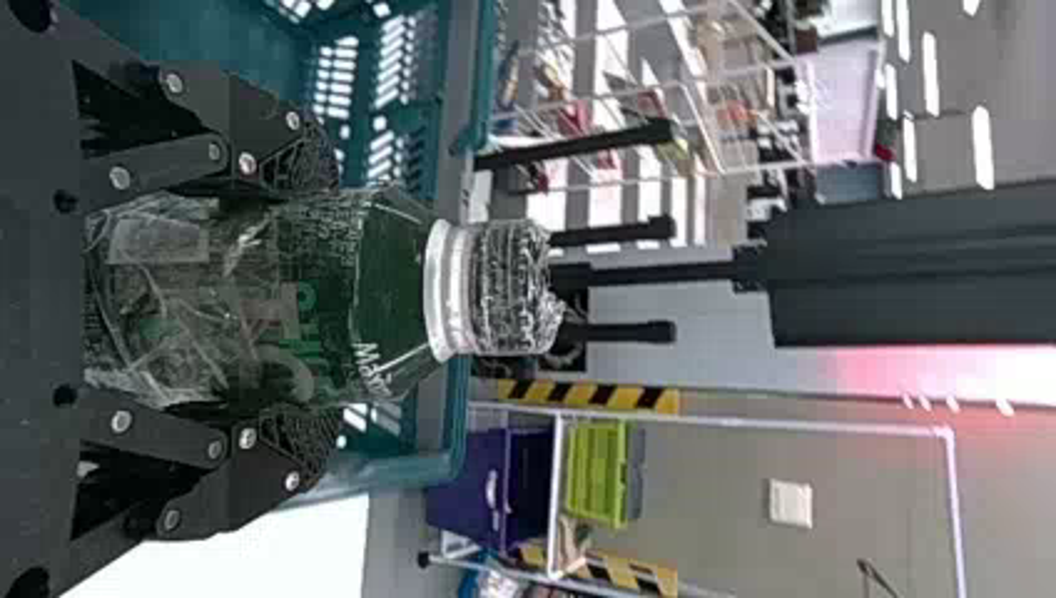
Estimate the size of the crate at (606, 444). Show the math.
Actual size ≈ 32.1 cm
Opposite edges: (605, 422), (605, 524)
Apparent size = 524 - 422 = 102 px
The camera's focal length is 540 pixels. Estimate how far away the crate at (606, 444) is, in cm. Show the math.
Depth = focal length * actual size / apparent size = 540 * 32.1 / 102 = 169.9 cm
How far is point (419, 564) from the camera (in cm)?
184.5
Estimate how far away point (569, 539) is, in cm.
181.9
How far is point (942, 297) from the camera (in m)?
1.093
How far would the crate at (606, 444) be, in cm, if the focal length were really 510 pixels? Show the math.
Depth = focal length * actual size / apparent size = 510 * 32.1 / 102 = 160.5 cm
